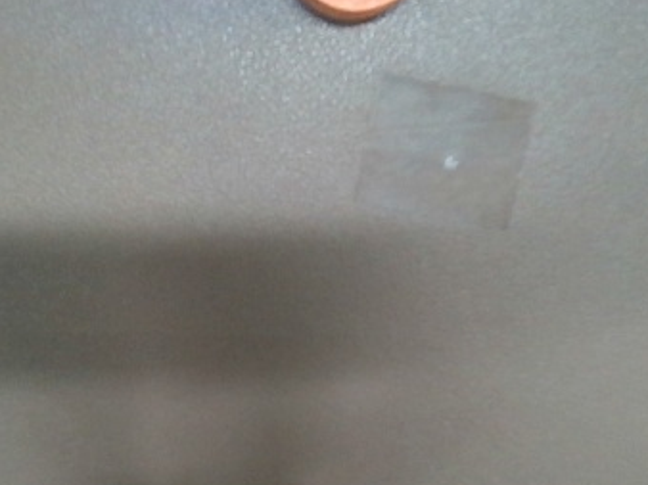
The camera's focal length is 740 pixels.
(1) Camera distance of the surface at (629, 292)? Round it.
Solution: roughly 6 inches
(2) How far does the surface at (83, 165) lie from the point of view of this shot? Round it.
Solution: roughly 5 inches
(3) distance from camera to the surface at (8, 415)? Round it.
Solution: roughly 6 inches
